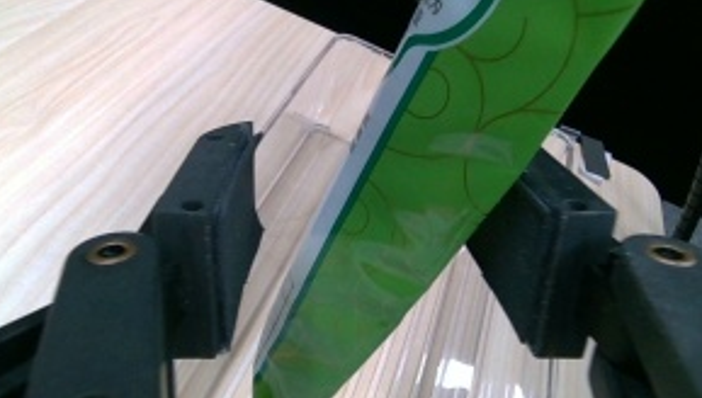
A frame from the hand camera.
[INFO] sensor-to-spot at <319, 144> distance: 36.6 cm
[INFO] the packet at <445, 192> distance from lens: 7.8 cm
[INFO] closer one (the spot at <596, 256>, the spot at <71, 212>): the spot at <596, 256>
[INFO] depth reading for the spot at <324, 115>: 38.7 cm
[INFO] larger camera distance the spot at <295, 348> or the spot at <13, 23>: the spot at <13, 23>
[INFO] depth to the spot at <103, 246>: 7.4 cm
[INFO] direct distance the spot at <13, 23>–the packet at <445, 192>: 39.2 cm
